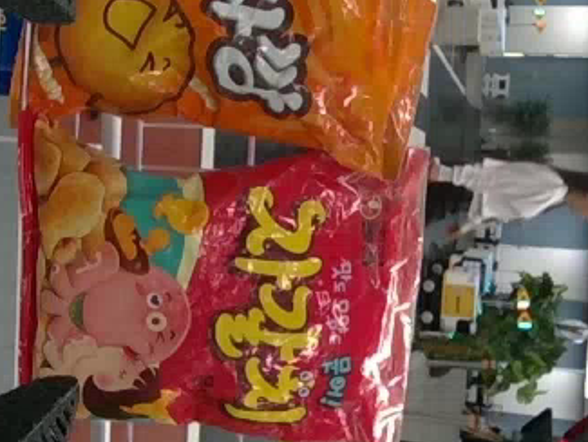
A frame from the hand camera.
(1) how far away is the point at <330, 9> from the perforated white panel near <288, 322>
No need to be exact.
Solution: Not visible
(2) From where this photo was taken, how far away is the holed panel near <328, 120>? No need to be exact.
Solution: Holed panel not visible
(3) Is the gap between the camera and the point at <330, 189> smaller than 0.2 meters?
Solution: No
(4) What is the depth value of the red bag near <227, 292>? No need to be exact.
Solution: About 0.37 meters
